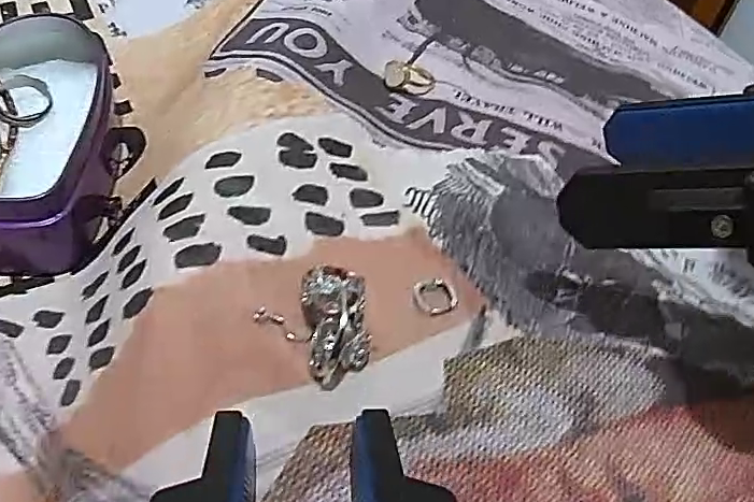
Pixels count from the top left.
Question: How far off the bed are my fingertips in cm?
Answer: 3.5

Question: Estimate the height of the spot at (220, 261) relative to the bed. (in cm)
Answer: 2.5

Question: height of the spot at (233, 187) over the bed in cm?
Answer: 2.4

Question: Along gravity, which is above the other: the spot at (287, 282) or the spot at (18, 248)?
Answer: spot at (287, 282)

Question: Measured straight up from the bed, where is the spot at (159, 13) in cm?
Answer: 0.0

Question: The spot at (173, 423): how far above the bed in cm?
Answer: 2.6

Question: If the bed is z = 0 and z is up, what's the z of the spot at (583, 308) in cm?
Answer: 3.1

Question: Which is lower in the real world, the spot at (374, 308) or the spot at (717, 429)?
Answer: spot at (374, 308)

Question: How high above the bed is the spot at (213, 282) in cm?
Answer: 2.4

